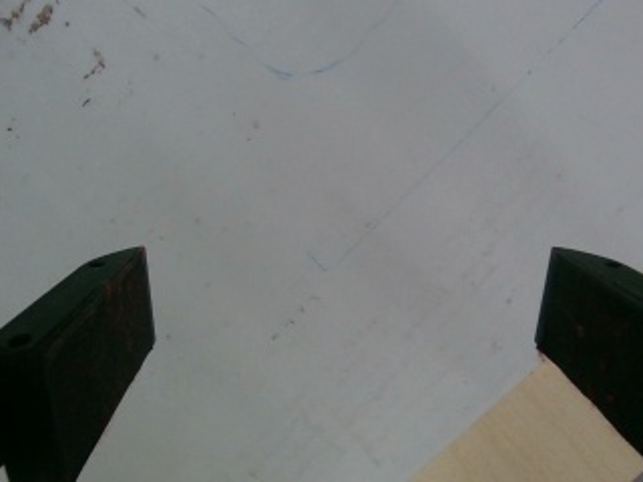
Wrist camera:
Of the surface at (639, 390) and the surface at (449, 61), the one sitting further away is the surface at (449, 61).
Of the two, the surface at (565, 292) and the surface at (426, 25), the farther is the surface at (426, 25).
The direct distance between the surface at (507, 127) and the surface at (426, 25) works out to 6 cm.
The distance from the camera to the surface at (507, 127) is 22 cm.
